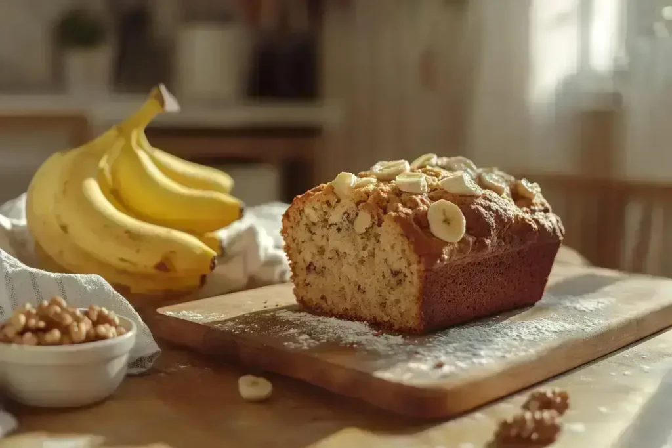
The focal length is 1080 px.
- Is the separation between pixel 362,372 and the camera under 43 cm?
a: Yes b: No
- b
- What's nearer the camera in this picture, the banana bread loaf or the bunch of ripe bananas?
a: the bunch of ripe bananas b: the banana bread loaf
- b
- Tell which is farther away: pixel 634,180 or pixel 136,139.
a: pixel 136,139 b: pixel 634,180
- b
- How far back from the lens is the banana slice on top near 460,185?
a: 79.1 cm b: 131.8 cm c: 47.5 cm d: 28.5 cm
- a
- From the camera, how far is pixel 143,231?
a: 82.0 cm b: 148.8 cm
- a
